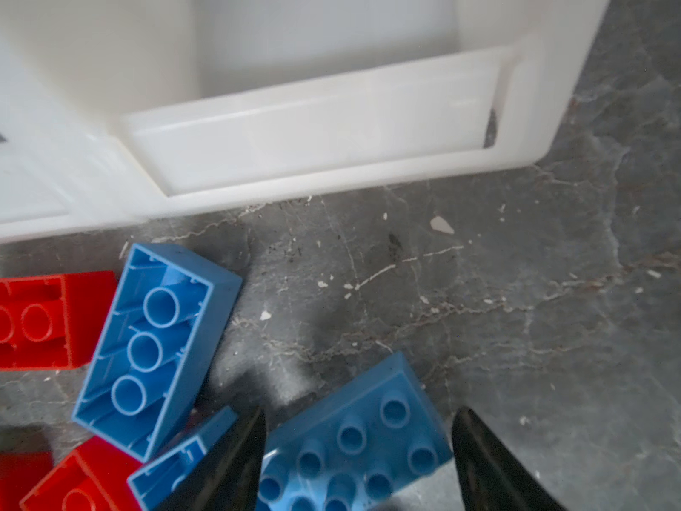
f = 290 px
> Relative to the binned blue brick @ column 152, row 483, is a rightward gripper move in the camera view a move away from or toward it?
away from
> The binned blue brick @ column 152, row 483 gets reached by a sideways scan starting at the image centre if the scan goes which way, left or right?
left
